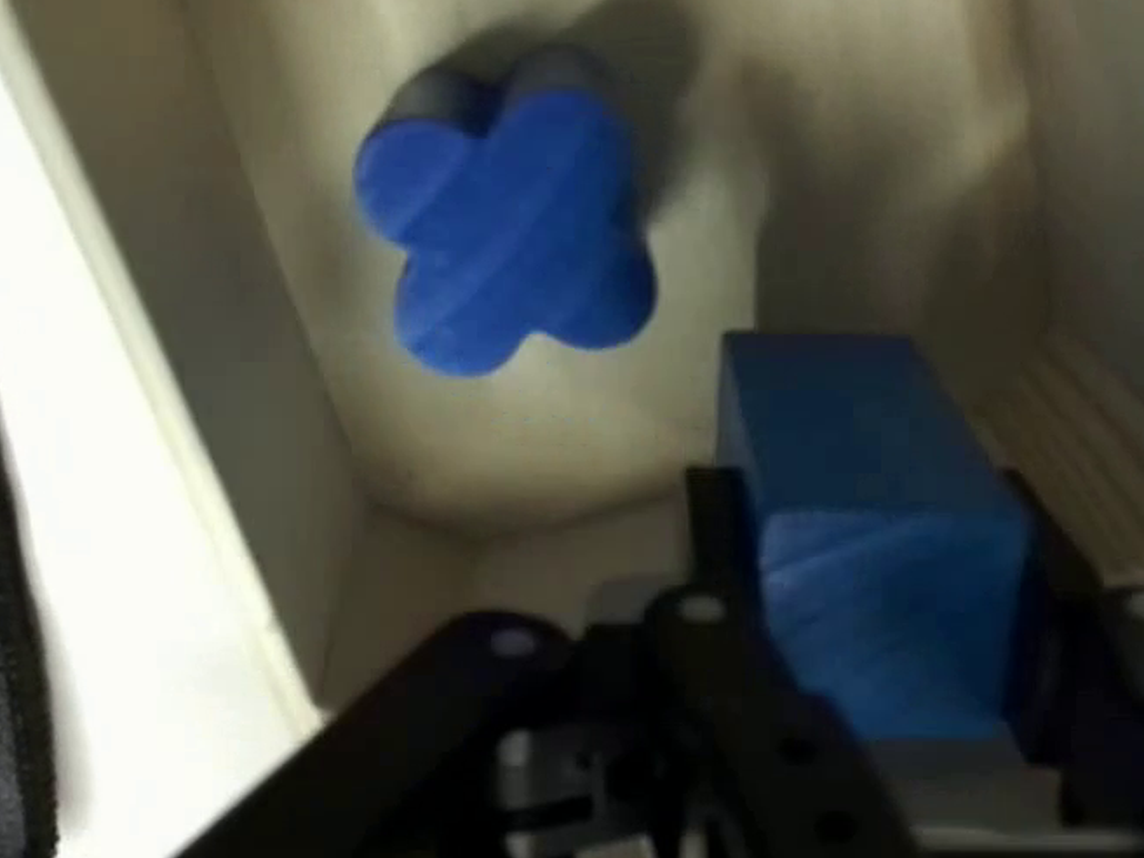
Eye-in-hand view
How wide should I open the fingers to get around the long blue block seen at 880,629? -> Around 0.031 meters, I'd say.
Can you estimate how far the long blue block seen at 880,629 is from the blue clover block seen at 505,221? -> ~0.069 meters
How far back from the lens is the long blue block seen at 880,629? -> Somewhere near 0.146 meters.
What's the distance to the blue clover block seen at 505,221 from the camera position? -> Approximately 0.164 meters.
